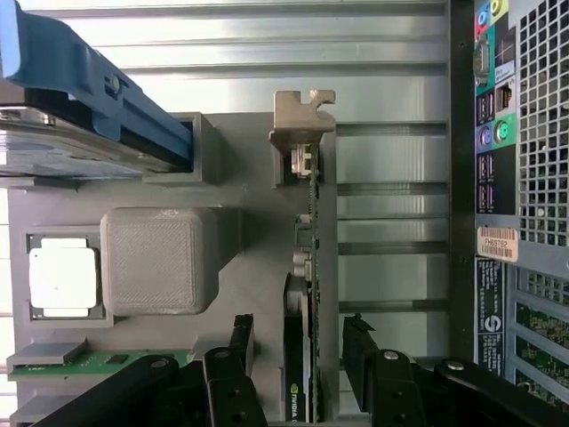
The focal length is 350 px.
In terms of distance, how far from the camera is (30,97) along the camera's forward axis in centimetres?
8.0

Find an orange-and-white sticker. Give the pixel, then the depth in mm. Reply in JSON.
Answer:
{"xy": [497, 243], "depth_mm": 195}

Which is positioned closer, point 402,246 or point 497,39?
point 497,39

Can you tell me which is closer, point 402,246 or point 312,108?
point 312,108

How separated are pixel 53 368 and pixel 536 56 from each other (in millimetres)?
311

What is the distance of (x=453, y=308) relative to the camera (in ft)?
0.73

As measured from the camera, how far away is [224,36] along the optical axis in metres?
0.23

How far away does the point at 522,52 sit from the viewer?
0.566ft

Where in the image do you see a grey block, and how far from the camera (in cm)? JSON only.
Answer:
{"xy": [147, 260], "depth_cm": 9.0}

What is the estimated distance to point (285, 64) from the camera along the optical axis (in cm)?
23.3

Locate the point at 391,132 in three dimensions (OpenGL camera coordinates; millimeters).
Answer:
(72, 56, -232)

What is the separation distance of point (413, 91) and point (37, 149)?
0.21 m

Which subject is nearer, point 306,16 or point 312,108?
point 312,108

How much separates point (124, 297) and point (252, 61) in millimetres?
190

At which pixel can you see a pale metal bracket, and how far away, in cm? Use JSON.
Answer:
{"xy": [300, 110], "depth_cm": 10.9}

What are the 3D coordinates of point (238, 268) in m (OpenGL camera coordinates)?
(-0.030, -0.033, -0.231)

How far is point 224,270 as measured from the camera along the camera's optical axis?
0.758 feet

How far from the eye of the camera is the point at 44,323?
220 millimetres

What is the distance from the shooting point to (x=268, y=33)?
0.762ft

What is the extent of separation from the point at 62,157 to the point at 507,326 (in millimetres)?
260
